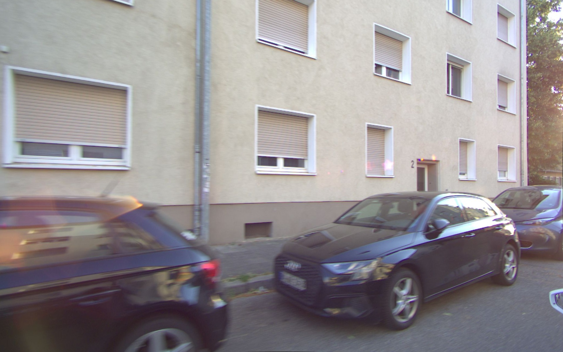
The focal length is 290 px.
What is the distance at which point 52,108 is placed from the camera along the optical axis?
522 cm

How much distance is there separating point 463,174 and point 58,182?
1368cm

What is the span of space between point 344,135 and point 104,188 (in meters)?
6.13

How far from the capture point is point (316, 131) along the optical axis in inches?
311

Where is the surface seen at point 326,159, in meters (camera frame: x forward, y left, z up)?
(8.12, -1.22, 0.50)

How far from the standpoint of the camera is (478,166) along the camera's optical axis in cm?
1231

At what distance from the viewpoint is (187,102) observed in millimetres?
6199

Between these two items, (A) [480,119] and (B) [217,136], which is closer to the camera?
(B) [217,136]

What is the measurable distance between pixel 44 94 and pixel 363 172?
25.4 ft

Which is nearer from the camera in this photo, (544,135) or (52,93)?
(52,93)

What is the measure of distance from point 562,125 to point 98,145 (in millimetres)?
26508

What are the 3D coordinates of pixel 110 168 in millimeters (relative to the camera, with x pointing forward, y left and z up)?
(5550, 3324, 172)

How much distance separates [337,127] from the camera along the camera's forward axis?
27.2ft

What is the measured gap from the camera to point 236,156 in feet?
22.0

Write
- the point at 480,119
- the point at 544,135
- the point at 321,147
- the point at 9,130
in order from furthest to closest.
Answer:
the point at 544,135
the point at 480,119
the point at 321,147
the point at 9,130

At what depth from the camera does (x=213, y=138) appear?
645cm

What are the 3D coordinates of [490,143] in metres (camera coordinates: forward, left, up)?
(12.84, -9.18, 1.50)

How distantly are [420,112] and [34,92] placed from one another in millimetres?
10662

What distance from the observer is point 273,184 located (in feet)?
23.6

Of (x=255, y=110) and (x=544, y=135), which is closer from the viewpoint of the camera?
(x=255, y=110)

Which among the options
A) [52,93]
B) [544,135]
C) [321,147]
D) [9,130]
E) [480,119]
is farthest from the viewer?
[544,135]

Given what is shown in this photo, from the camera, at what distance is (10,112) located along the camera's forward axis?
4899 millimetres

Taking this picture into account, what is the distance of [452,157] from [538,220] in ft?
18.3
